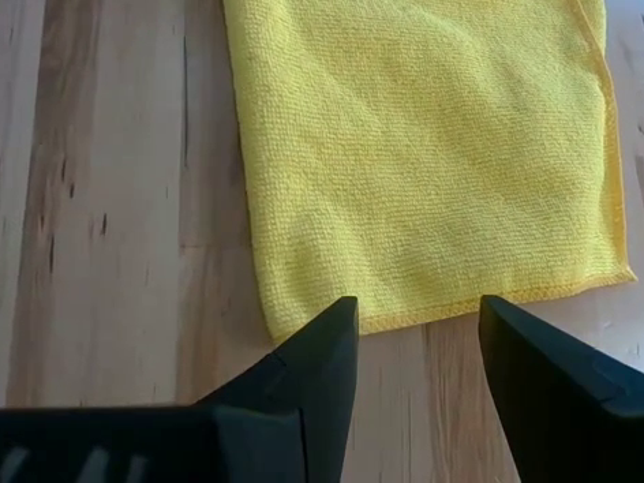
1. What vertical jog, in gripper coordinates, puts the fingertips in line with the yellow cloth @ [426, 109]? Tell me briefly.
Go 4.1 centimeters up.
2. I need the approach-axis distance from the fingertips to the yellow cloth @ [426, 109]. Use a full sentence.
Counting only the direction the gripper points, the yellow cloth @ [426, 109] is ahead of the jaw tips by 10.7 centimeters.
